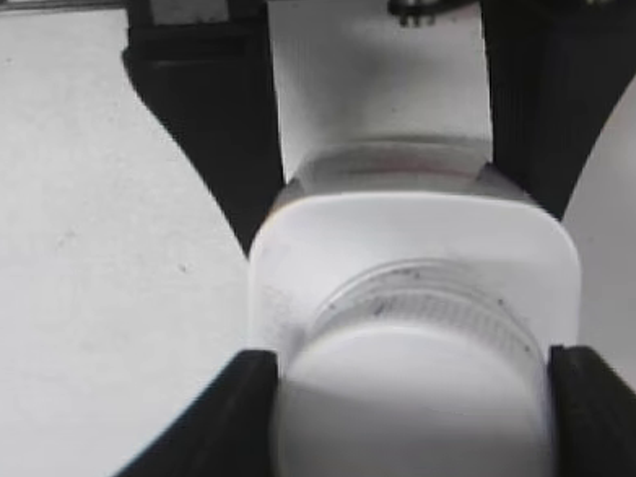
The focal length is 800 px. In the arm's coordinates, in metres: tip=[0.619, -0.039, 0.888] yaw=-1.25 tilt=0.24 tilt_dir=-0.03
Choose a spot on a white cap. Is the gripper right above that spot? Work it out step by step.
White cap: at (412, 461)
Going straight down, the gripper lands at: (415, 411)
Offset right in the image ≈ -0.003 m
Offset up in the image ≈ 0.005 m (measured parallel to the ground, though from here the point appears below the landing spot)
Image right, in the arm's axes = (cos(yaw), sin(yaw)) = (cos(-1.25), sin(-1.25)) = (0.315, -0.949)
Image up, in the arm's axes = (-sin(yaw), cos(yaw)) = (0.949, 0.315)
Move = offset right · image right + offset up · image up = -0.003 · (0.315, -0.949) + 0.005 · (0.949, 0.315) = (0.004, 0.004) m
Target = tip + move = (0.619, -0.039) + (0.004, 0.004) = (0.623, -0.035) m
Length of the move = √(0.004² + 0.004²) = 0.006 m
Lined up (within 0.02 m)? 0.006 < 0.02, so yes
